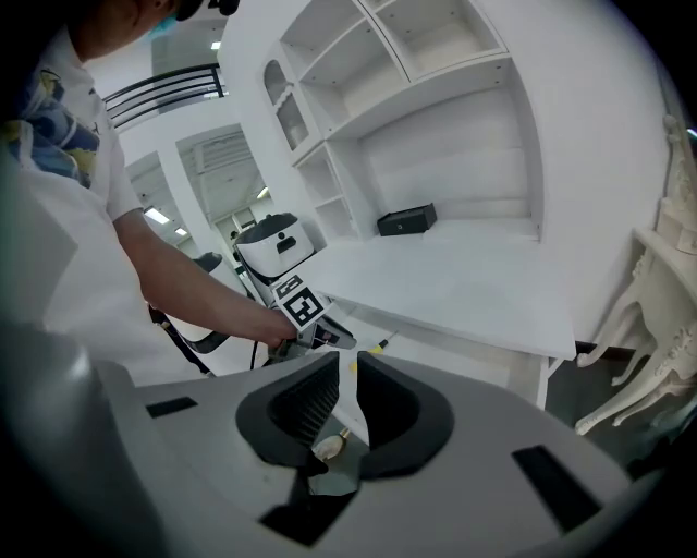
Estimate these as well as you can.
- which is deeper the spot at (422, 323) or the spot at (245, 340)
- the spot at (245, 340)
- Is the spot at (249, 178) further away from the camera than the spot at (473, 337)?
- yes
- Which has more distance from the camera: the spot at (327, 307) or the spot at (499, 226)?
- the spot at (499, 226)
